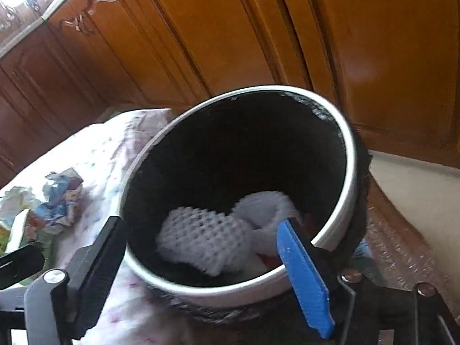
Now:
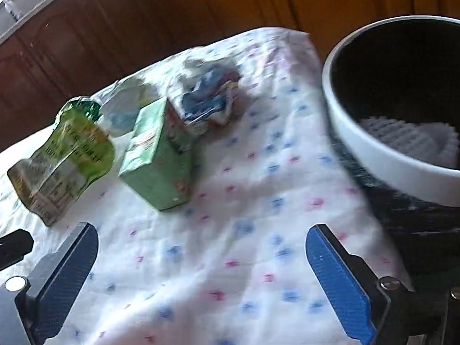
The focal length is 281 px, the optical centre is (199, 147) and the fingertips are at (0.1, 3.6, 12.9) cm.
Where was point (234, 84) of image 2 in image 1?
[73, 192]
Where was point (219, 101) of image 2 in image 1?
[62, 209]
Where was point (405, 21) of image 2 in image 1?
[230, 97]
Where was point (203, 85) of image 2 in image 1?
[53, 195]
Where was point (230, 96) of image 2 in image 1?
[71, 203]
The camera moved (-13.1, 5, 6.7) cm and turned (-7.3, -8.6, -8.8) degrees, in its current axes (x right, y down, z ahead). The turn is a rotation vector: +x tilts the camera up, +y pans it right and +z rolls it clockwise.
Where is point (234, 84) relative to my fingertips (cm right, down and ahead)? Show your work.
Same point in image 1: (73, 192)
Lens distortion: too large to triangulate
Depth ≈ 24.7 cm
Right of the camera ≈ 3.2 cm
Down from the camera ≈ -5.7 cm
From the fingertips = (right, down, depth) - fingertips = (3.2, -5.7, 24.7) - (0.1, 3.6, 12.9) = (3.1, -9.3, 11.8) cm
Between the fingers? no
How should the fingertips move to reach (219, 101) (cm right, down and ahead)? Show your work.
Same point in image 1: (62, 209)
Lens distortion: too large to triangulate
Depth ≈ 23.7 cm
Right of the camera = (x - centre x) · depth / focal length = (219 - 199) · 23.7 / 281 = 1.7 cm
Down from the camera = (y - centre y) · depth / focal length = (101 - 147) · 23.7 / 281 = -3.9 cm
From the fingertips = (right, down, depth) - fingertips = (1.7, -3.9, 23.7) - (0.1, 3.6, 12.9) = (1.6, -7.5, 10.8) cm
Between the fingers? no
